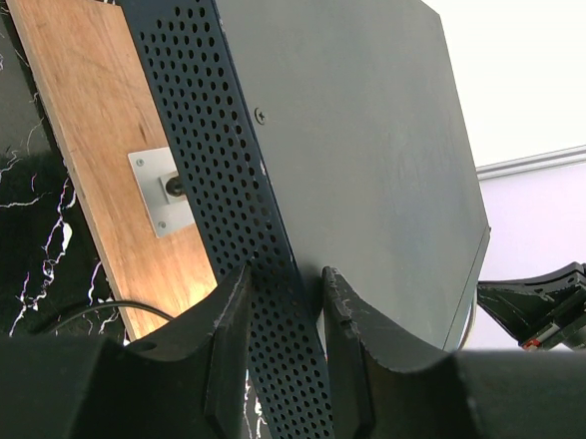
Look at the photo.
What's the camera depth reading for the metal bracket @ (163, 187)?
About 46.0 cm
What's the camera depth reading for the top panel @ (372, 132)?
About 22.0 cm
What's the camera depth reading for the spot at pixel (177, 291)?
About 45.6 cm
